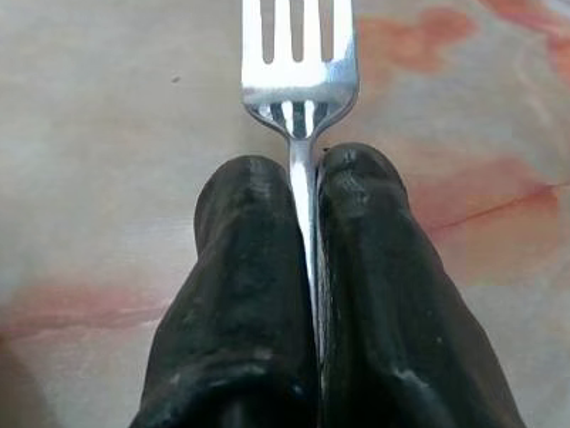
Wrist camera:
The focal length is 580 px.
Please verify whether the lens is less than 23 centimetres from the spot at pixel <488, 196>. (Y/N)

Y.

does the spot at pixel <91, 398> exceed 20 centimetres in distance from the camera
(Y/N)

N.

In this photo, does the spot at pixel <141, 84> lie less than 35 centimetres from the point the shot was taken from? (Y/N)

Y.

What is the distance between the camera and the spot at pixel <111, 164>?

14.7 centimetres.

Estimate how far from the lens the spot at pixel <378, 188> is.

9.3 centimetres.

